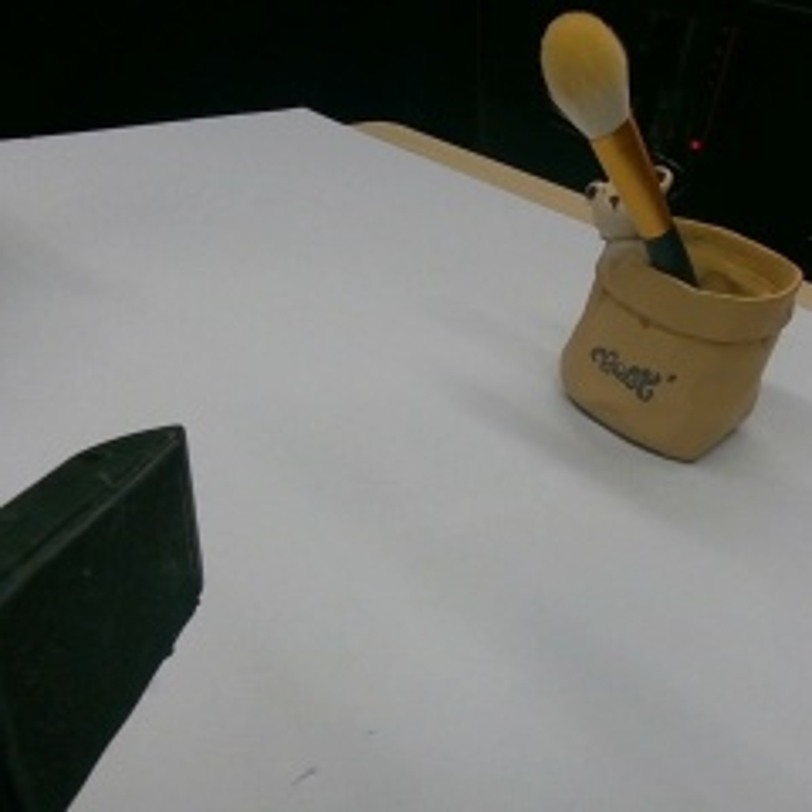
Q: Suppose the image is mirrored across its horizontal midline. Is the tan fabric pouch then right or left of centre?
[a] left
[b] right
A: b
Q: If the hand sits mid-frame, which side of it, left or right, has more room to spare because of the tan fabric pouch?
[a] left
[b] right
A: a
